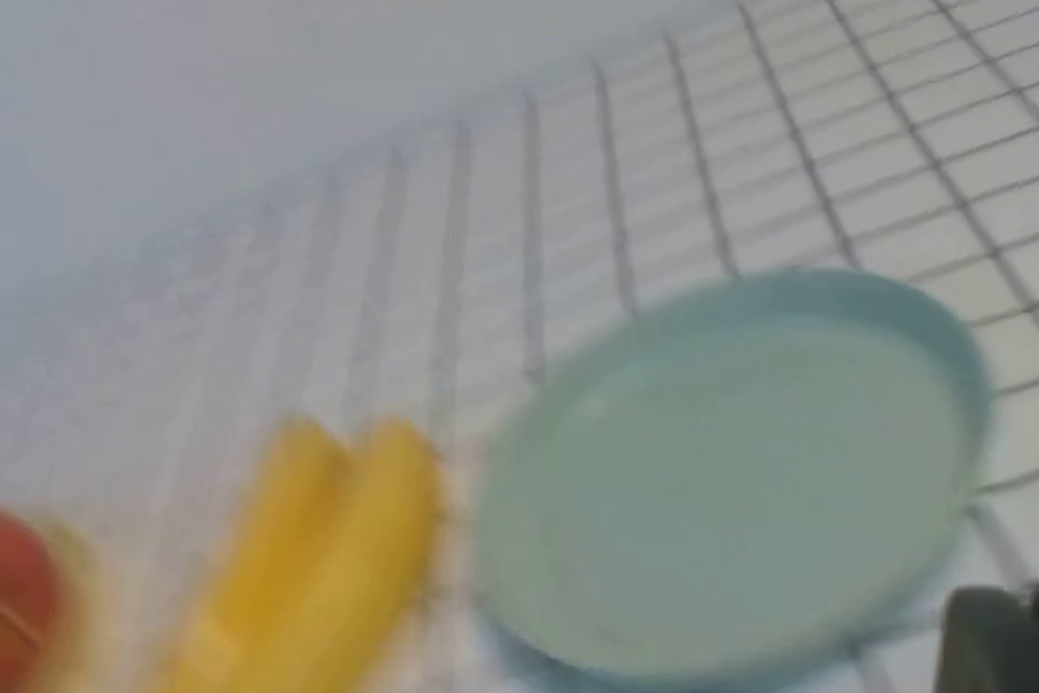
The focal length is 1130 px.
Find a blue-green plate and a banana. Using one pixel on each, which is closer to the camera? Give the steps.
Blue-green plate: at (738, 478), depth: about 40.5 cm
Banana: at (289, 506), depth: about 45.6 cm
Comparison: 40.5 < 45.6
Closer: blue-green plate
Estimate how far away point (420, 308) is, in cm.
62.0
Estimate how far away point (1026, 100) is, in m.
0.524
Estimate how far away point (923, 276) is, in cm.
45.4
